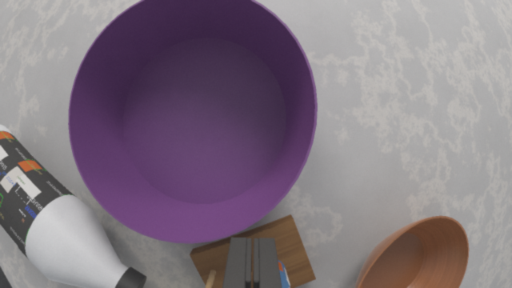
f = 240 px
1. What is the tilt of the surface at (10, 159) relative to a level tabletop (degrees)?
65
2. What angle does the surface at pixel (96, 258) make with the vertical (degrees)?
30
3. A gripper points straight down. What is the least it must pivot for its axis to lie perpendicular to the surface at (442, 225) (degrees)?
61
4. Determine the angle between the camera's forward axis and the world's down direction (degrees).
1
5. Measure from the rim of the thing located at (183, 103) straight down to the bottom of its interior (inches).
2.2
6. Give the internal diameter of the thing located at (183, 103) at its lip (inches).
5.3
